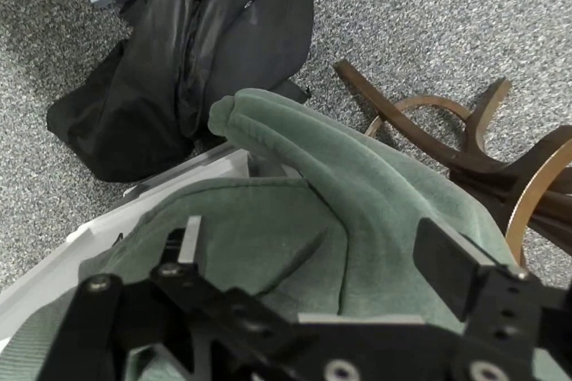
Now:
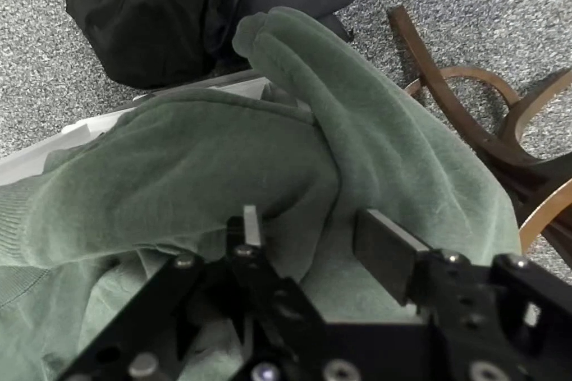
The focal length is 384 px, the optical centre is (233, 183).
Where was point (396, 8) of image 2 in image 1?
[340, 62]
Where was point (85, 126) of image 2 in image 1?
[88, 230]
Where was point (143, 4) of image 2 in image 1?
[121, 108]
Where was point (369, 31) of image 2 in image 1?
[322, 85]
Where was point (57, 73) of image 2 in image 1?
[47, 186]
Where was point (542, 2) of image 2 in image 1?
[461, 30]
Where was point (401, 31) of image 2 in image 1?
[350, 80]
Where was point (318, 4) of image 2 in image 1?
[272, 75]
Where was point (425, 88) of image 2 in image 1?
[386, 122]
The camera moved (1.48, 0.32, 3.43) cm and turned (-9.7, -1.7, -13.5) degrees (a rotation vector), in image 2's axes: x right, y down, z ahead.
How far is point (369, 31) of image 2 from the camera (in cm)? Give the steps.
In image 1: (322, 85)
Lens distortion: small
With the camera's turn undone = (322, 85) rotated by (9.7, 1.7, 13.5) degrees = (369, 39)
Disparity in y = 39 - 31 = 8 px, too small to triangulate
Depth ~ 80.0 cm
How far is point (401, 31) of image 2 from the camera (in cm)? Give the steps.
In image 1: (350, 80)
Lens distortion: small
With the camera's turn undone = (350, 80) rotated by (9.7, 1.7, 13.5) degrees = (400, 40)
Disparity in y = 40 - 31 = 9 px, too small to triangulate
Depth ~ 74.5 cm
